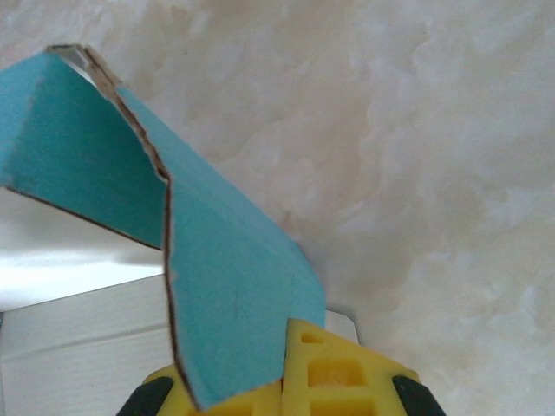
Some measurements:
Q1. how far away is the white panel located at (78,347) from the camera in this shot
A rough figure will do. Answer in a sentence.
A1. The depth of the white panel located at (78,347) is 19 cm.

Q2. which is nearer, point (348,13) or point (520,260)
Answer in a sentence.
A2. Out of point (348,13) and point (520,260), closest to the camera is point (520,260).

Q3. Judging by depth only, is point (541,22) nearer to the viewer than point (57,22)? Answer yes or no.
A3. yes

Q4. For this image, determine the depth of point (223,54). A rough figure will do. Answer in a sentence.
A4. Seen from the camera, point (223,54) lies at a depth of 19 cm.

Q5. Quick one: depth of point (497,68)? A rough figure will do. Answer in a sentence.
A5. From the viewpoint of this photo, point (497,68) is 14 cm away.

